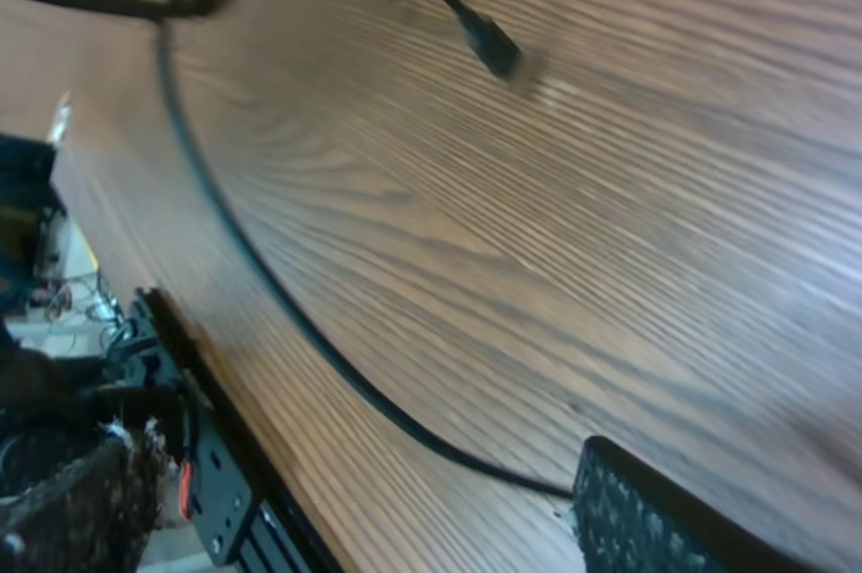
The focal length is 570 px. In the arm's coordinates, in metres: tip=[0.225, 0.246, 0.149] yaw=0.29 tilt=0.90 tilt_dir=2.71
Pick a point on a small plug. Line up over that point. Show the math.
Small plug: pixel (495, 48)
Spot straight below the gripper: (674, 388)
Error right in the picture: about -0.071 m
Error up in the picture: about 0.156 m
Picture right, in the arm's axes = (cos(yaw), sin(yaw)) = (cos(0.29), sin(0.29)) = (0.958, 0.286)
Picture up, in the arm's axes = (-sin(yaw), cos(yaw)) = (-0.286, 0.958)
Move = error right * picture right + error up * picture up = -0.071 * (0.958, 0.286) + 0.156 * (-0.286, 0.958) = (-0.113, 0.129) m
New position = tip + move = (0.225, 0.246) + (-0.113, 0.129) = (0.112, 0.375) m
Length of the move = sqrt((-0.113)^2 + 0.129^2) = 0.171 m
Lined up already (within 0.02 m)? 0.171 >= 0.02, so no
